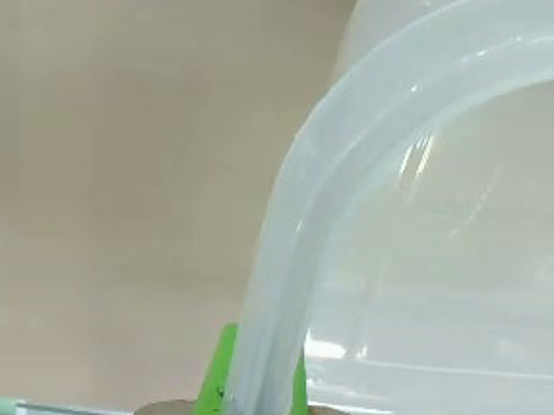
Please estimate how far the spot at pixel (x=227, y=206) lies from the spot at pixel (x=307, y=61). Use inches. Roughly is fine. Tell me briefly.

About 4 in.

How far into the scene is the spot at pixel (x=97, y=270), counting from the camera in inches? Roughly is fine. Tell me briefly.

The spot at pixel (x=97, y=270) sits about 16 in away.

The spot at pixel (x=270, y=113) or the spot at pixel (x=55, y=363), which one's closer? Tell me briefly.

The spot at pixel (x=270, y=113), I think.

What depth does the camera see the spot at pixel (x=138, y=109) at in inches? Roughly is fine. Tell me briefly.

Looks like 15 in.

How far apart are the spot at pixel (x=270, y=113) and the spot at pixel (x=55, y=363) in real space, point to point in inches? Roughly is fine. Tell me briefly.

Looks like 9 in.

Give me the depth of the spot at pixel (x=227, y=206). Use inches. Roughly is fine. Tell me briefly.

About 16 in.

